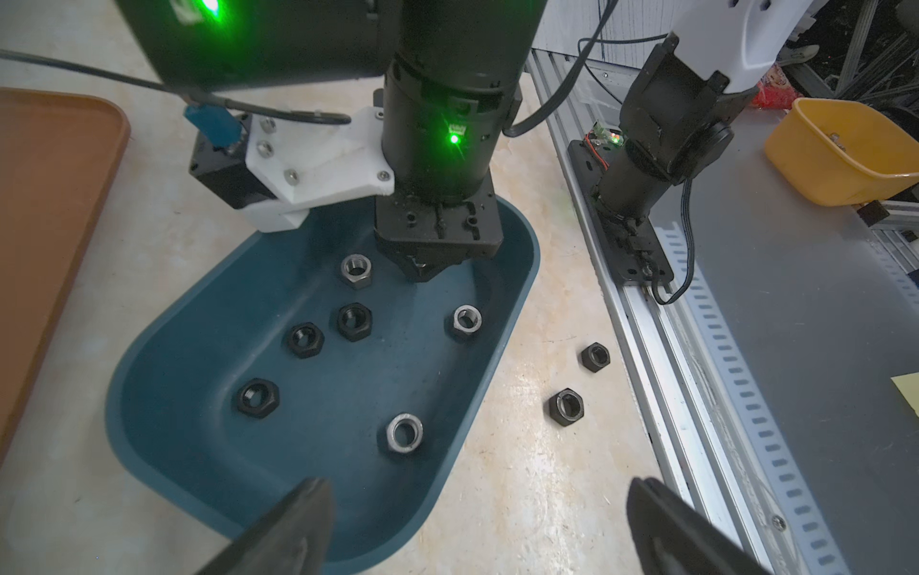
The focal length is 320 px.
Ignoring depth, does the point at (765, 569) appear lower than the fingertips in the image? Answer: yes
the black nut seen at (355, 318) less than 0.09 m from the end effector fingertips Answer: no
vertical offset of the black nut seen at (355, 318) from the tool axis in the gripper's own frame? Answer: 0.032 m down
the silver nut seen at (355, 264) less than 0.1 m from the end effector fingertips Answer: no
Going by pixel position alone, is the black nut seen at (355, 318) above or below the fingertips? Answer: above
